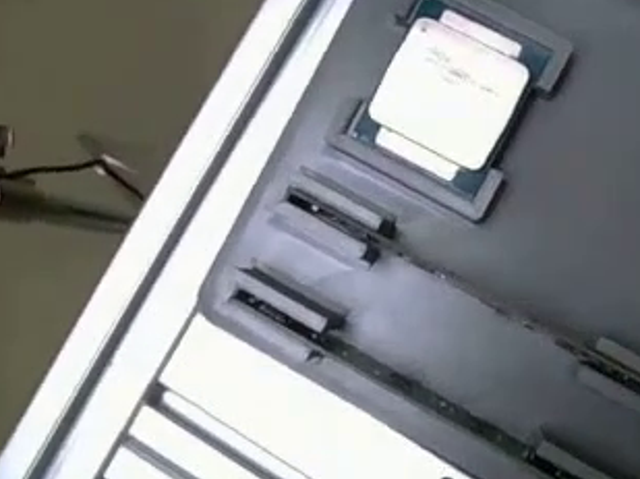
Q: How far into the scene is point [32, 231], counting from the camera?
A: It's roughly 48.8 inches from the lens.
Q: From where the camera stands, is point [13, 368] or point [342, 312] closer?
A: Point [342, 312] is the nearer one.
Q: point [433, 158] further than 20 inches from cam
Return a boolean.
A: false
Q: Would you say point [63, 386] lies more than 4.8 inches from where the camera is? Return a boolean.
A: true
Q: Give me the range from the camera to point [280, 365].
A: I'd estimate 11.1 inches.
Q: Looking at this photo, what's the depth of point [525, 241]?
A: That's 10.3 inches.
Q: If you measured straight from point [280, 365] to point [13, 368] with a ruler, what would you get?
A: Around 41.3 inches.
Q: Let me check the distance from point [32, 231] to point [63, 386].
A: About 39.4 inches.
